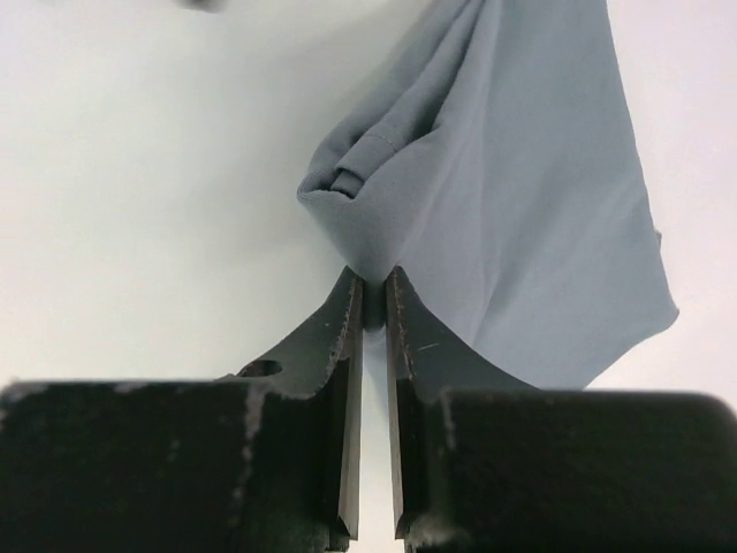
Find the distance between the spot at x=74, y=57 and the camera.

Roughly 194 millimetres from the viewpoint.

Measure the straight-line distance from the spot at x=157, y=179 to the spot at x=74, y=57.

Around 59 millimetres.

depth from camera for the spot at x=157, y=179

Its depth is about 214 millimetres.

